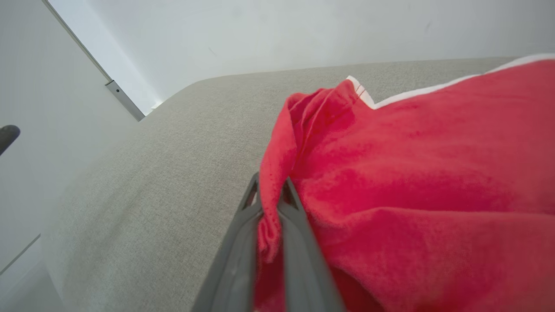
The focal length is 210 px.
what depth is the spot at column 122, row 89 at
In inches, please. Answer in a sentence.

It's about 36.1 inches away.

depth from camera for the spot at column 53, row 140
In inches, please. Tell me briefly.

Roughly 27.7 inches from the viewpoint.

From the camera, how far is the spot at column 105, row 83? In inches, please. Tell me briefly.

Somewhere near 34.0 inches.

